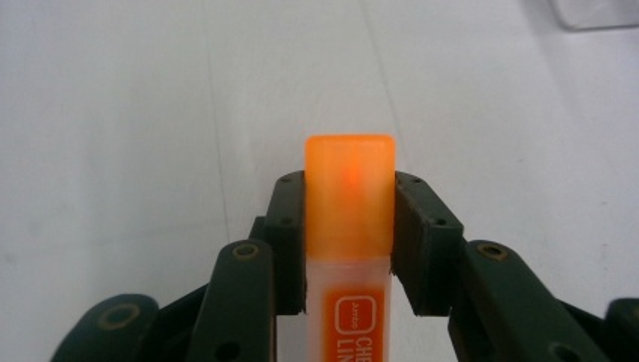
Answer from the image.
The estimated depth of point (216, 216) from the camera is 6.1in.
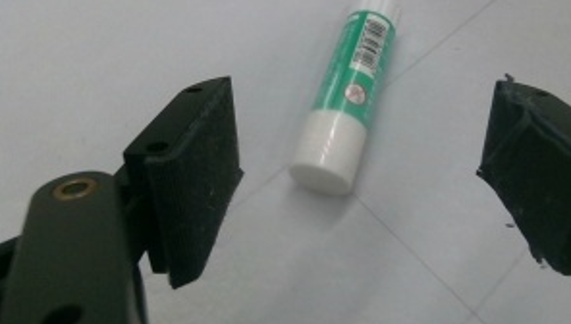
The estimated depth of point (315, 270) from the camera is 6.4in.
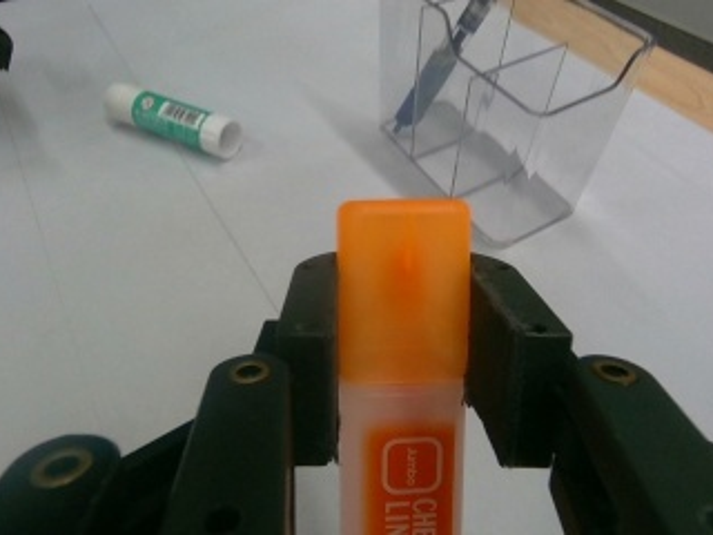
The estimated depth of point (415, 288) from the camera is 3.6in.
